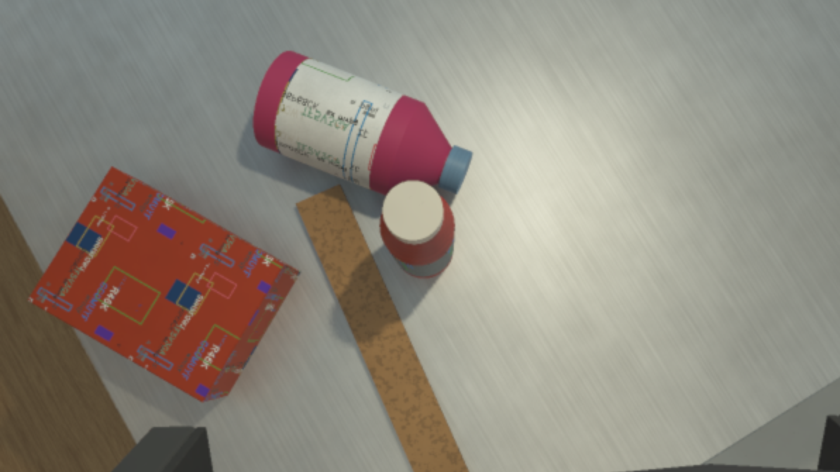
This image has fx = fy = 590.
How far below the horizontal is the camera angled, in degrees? 80
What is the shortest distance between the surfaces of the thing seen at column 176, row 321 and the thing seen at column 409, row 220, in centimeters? 6.8
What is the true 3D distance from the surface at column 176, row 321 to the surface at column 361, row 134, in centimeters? 16.6
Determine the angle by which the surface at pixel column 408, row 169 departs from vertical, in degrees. 38
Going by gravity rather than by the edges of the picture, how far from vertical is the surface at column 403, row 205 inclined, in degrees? 90
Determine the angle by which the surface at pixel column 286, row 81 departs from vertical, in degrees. 82
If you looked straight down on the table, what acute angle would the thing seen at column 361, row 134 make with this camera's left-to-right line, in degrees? 22
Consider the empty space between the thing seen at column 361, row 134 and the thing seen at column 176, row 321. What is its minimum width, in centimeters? 6.1
